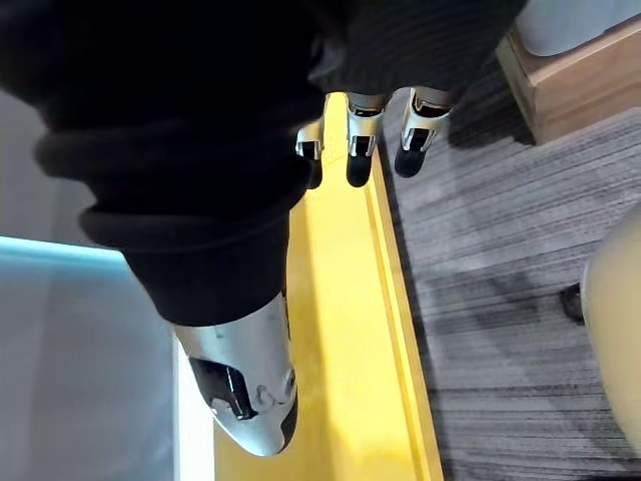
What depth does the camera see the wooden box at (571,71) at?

0.39 m

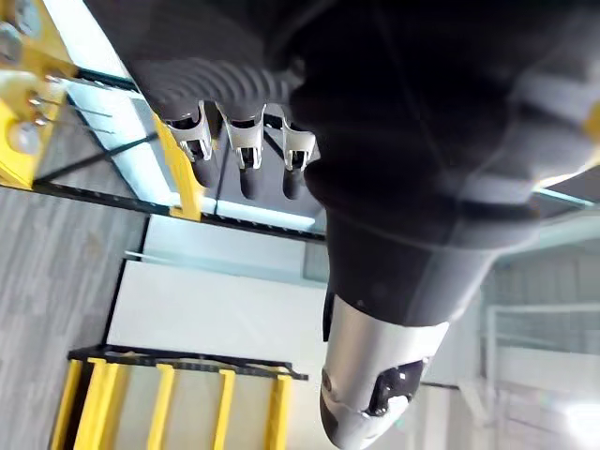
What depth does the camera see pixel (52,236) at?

1.33 m

